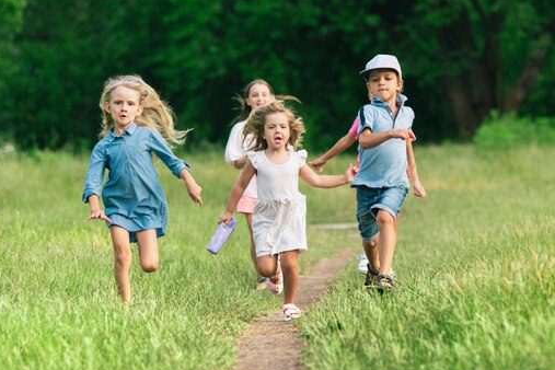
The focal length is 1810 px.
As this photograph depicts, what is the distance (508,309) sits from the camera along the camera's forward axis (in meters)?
9.98

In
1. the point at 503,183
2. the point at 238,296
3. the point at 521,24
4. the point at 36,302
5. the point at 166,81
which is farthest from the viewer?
the point at 166,81

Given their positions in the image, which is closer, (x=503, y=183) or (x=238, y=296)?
(x=238, y=296)

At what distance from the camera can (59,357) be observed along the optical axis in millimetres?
9809

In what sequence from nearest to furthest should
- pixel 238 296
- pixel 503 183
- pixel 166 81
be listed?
1. pixel 238 296
2. pixel 503 183
3. pixel 166 81

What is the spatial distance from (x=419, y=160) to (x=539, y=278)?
107 ft

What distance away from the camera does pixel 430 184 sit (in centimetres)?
3642

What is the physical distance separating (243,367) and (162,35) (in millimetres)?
53692

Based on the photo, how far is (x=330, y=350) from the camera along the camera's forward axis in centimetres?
1042

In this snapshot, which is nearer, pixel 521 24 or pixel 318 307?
pixel 318 307

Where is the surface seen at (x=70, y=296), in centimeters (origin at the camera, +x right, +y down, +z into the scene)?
(-149, 80, 1307)

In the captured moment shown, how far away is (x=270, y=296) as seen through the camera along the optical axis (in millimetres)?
15846

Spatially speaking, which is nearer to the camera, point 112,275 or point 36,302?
point 36,302

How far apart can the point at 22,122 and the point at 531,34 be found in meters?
17.9

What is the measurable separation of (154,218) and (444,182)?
2372cm

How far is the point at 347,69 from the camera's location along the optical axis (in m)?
65.8

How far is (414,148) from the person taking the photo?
166ft

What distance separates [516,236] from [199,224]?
665cm

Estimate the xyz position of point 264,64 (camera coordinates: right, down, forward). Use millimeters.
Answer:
(-428, -3943, 59078)

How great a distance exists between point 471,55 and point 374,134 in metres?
43.2

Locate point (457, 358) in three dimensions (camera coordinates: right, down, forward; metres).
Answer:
(0.91, 0.88, 9.21)

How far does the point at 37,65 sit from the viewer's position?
6507 cm

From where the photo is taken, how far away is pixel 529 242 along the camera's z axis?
15599 mm
